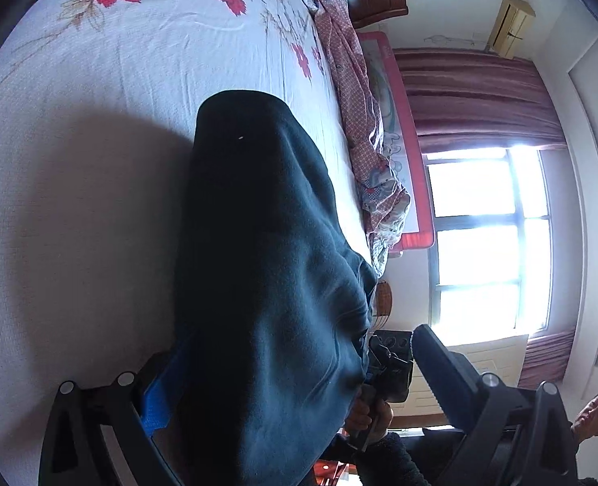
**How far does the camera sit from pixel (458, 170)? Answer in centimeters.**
191

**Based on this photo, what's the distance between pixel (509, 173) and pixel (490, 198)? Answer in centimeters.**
38

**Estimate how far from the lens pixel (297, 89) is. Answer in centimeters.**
35

